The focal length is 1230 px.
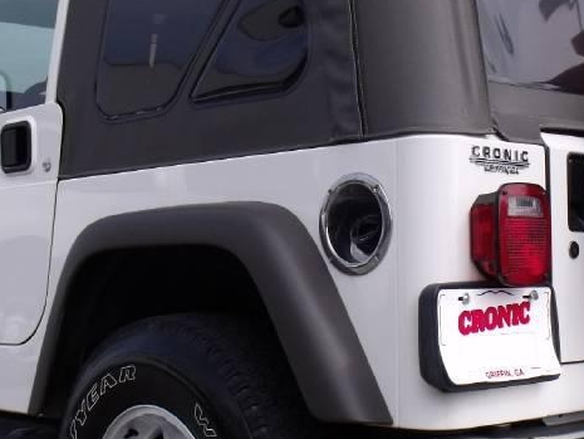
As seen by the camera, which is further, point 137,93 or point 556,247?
point 137,93

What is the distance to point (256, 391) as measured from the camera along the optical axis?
2.74 m

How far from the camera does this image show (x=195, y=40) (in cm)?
319

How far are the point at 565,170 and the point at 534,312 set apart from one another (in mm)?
358

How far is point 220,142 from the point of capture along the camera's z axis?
3.02 m

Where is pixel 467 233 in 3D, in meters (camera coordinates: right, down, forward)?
(0.37, 0.03, 2.59)

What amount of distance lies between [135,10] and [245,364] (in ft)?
3.78

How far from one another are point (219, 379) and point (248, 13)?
919mm

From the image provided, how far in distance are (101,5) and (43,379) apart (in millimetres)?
1073

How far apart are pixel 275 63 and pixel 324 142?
301mm

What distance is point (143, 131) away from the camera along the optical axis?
10.7ft

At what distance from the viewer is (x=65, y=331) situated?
342 cm

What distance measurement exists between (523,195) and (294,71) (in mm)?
623

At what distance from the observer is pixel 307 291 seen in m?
2.66

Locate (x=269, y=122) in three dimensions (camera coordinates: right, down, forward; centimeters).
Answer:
(-5, -23, 290)

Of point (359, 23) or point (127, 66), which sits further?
point (127, 66)

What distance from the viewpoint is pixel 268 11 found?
9.87ft

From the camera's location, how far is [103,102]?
3431 millimetres

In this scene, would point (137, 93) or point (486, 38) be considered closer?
point (486, 38)

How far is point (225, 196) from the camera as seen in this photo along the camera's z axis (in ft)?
9.69

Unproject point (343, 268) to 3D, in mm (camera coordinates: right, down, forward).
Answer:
(111, 106, 2655)
